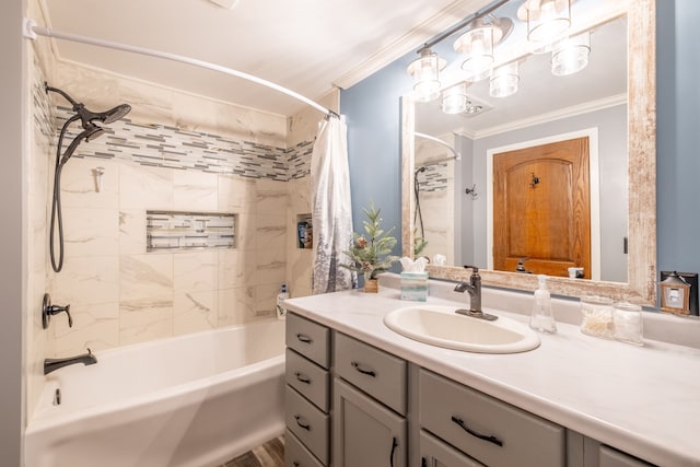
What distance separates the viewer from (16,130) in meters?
1.00

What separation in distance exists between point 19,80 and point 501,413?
1.77 meters

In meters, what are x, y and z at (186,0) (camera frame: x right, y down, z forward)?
(-0.75, -1.06, 1.33)

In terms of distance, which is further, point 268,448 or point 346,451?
point 268,448

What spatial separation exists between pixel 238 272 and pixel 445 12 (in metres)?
2.22

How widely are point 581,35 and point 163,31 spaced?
75.9 inches

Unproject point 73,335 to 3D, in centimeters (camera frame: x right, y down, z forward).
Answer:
(-172, 63, 182)

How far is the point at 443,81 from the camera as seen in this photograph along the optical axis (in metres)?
1.45

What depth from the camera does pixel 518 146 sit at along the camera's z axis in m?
1.20

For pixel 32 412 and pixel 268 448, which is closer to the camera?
pixel 32 412

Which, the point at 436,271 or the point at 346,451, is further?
the point at 436,271

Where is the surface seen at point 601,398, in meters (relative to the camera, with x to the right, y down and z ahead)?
(0.49, 0.32, 0.57)

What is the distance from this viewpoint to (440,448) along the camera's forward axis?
74cm

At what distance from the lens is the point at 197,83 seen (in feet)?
6.82

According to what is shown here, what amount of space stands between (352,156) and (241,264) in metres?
1.30

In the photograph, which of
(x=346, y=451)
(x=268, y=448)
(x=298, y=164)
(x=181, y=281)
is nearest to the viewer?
(x=346, y=451)

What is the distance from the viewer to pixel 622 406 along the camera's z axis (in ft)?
1.77

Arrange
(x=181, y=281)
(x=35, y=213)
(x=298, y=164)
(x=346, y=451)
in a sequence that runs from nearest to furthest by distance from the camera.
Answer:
(x=346, y=451)
(x=35, y=213)
(x=181, y=281)
(x=298, y=164)

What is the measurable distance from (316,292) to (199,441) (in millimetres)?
935

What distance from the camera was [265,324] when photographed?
2494 mm

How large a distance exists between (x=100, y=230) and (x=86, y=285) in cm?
36

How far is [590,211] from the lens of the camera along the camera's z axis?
102 centimetres

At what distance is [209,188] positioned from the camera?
230 cm
